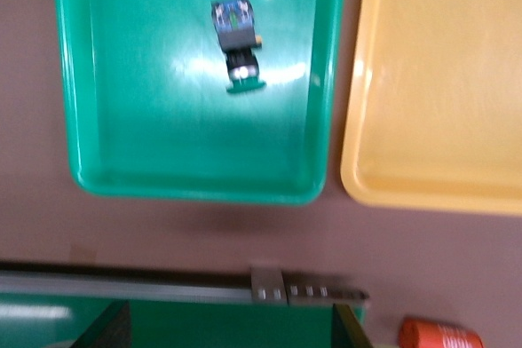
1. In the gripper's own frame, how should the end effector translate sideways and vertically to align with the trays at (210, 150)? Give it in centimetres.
left by 3.5 cm, up by 7.5 cm
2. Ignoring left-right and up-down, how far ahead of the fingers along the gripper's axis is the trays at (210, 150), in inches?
7.9 in
